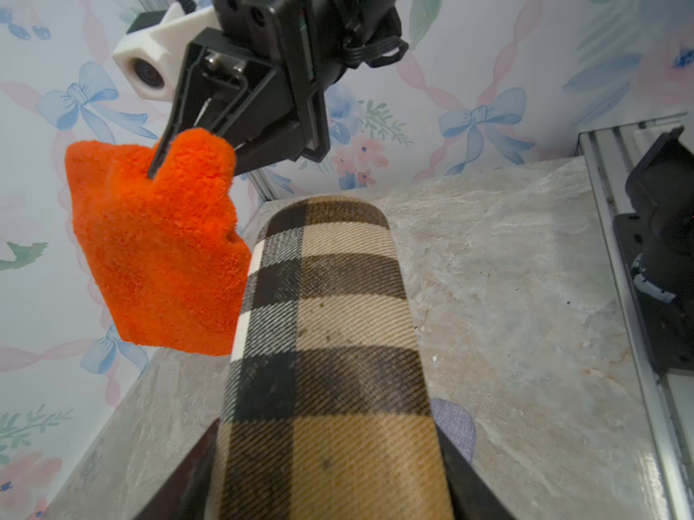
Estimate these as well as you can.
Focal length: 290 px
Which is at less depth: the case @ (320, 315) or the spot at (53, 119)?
the case @ (320, 315)
